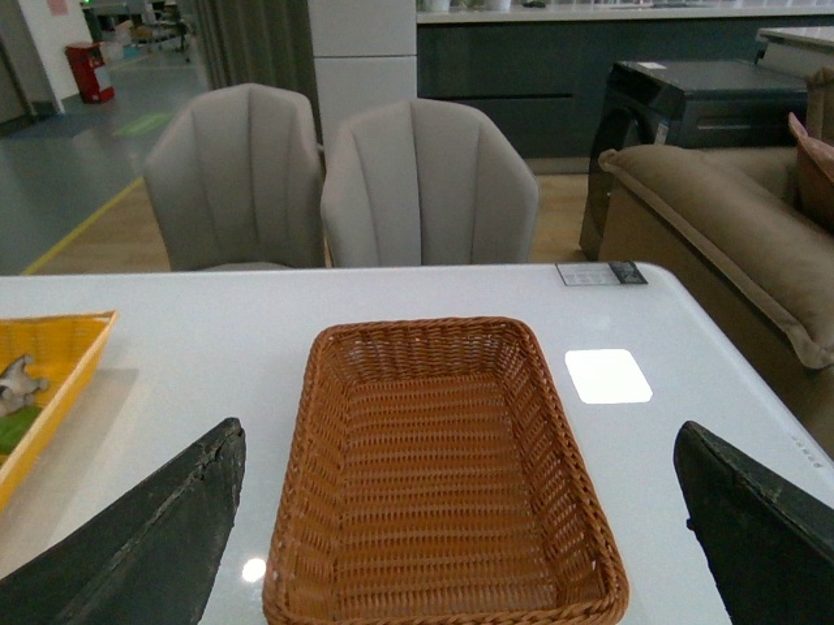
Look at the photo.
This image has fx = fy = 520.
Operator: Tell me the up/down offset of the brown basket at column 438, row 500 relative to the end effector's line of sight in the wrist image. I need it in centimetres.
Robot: Down 30.6 cm.
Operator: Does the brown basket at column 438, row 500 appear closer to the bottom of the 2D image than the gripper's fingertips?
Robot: Yes.
